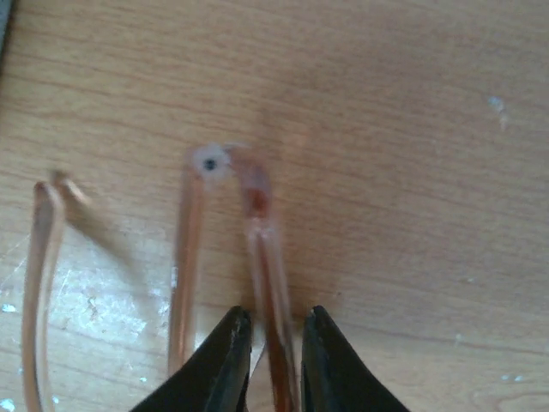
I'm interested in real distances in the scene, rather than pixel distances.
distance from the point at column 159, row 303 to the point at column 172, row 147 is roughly 4.4 centimetres
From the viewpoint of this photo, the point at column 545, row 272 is 9.4 centimetres away.
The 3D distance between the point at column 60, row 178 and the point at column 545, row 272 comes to 13.5 centimetres.
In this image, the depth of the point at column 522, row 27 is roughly 7.8 centimetres.
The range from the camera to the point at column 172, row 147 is 8.4 centimetres.
